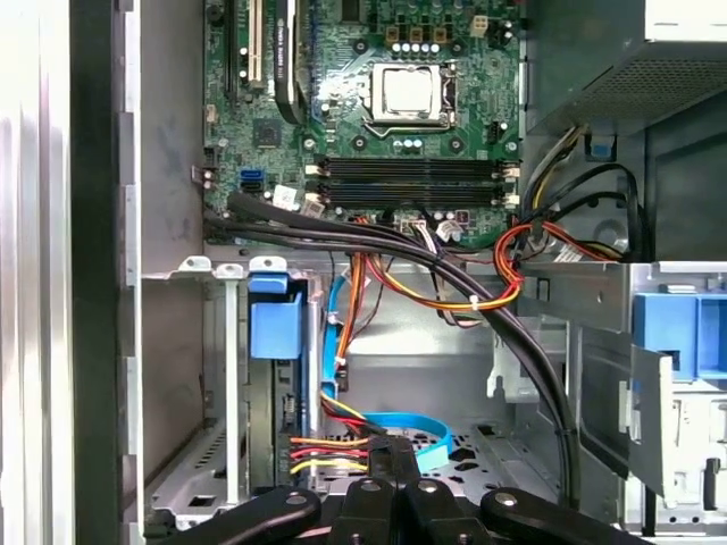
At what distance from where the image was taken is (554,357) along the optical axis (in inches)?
14.41

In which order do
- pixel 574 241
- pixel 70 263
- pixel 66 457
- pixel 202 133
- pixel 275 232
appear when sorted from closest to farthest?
pixel 70 263 < pixel 275 232 < pixel 574 241 < pixel 202 133 < pixel 66 457

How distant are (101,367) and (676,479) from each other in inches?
10.36

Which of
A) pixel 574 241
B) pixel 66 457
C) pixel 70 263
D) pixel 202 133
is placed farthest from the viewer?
pixel 66 457

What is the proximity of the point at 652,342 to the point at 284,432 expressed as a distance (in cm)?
17.5

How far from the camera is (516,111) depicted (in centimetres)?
35.6

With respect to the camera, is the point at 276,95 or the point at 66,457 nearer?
the point at 276,95

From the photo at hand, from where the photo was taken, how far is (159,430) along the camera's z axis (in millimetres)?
267

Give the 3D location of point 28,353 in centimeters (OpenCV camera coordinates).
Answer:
(-28.0, 6.3, 37.1)

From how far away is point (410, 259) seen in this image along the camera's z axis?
0.296 meters

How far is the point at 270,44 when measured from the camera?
1.138ft

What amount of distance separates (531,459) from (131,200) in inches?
11.92

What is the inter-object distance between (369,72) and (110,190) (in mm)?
231

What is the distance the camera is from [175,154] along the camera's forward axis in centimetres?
30.2

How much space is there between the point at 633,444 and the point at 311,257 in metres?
0.242

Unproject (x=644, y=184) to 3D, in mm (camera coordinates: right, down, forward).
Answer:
(231, -77, 366)

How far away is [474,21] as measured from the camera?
346 mm

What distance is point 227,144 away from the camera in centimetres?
34.8

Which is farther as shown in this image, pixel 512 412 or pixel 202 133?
pixel 512 412

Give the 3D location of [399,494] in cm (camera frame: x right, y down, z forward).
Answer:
(0.9, 5.6, 11.5)

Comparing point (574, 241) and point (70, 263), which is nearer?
point (70, 263)

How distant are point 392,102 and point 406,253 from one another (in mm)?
131

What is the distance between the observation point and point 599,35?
251 mm
